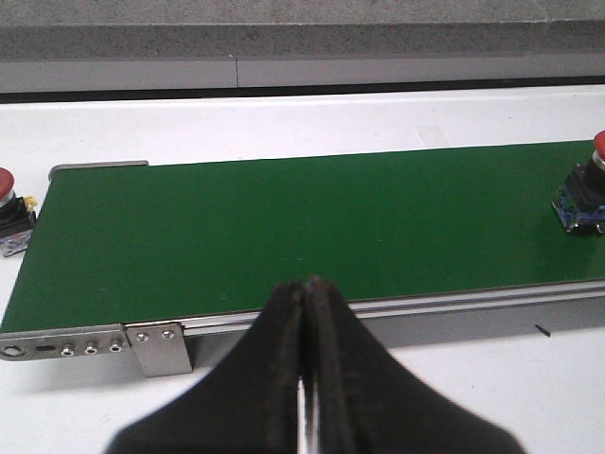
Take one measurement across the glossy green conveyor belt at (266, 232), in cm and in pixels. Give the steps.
True span ≈ 39.3 cm
Endpoints: (28, 252), (552, 209)
Span in pixels = √((552 - 28)² + (252 - 209)²) = 526 px
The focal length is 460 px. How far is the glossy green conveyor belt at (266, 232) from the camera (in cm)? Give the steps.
Distance from the camera = focal length · true span / span in pixels = 460 · 39.3 / 526 = 34.4 cm
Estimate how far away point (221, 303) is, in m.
0.303
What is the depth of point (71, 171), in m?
0.383
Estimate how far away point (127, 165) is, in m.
0.391
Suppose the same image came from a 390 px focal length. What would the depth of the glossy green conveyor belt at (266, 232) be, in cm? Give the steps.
Distance from the camera = focal length · true span / span in pixels = 390 · 39.3 / 526 = 29.1 cm
